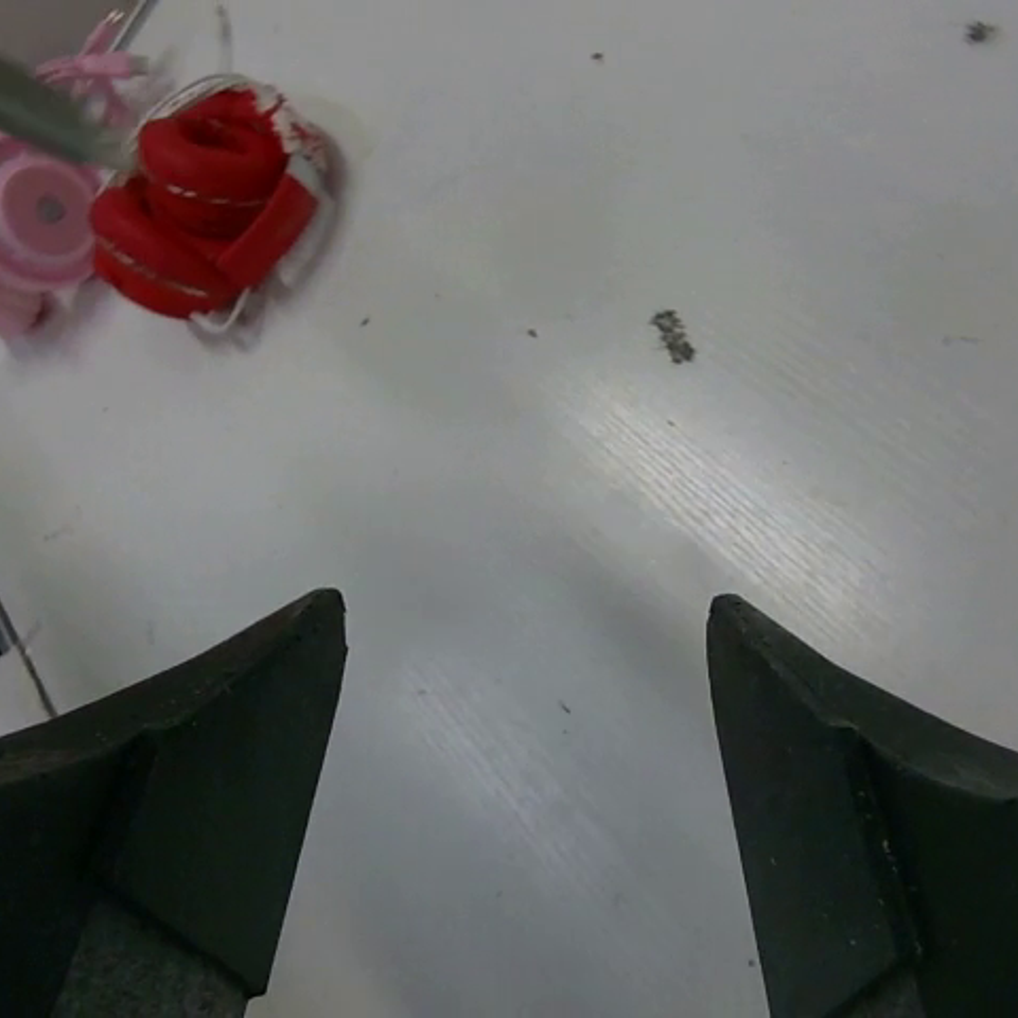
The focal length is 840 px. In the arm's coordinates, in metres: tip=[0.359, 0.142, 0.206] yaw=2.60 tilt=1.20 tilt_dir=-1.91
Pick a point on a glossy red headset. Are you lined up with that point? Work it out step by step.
Glossy red headset: pixel (223, 206)
Where the gripper would land if lowered straight down: (768, 683)
Offset right in the image ≈ -0.268 m
Offset up in the image ≈ 0.260 m
Image right, in the arm's axes = (cos(yaw), sin(yaw)) = (cos(2.60), sin(2.60)) = (-0.857, 0.516)
Image up, in the arm's axes = (-sin(yaw), cos(yaw)) = (-0.516, -0.857)
Move = offset right × image right + offset up × image up = -0.268 × (-0.857, 0.516) + 0.260 × (-0.516, -0.857) = (0.096, -0.361) m
New position = tip + move = (0.359, 0.142) + (0.096, -0.361) = (0.455, -0.219) m
Distance to move = √(0.096² + (-0.361)²) = 0.374 m
Lined up (within 0.02 m)? 0.374 ≥ 0.02, so no
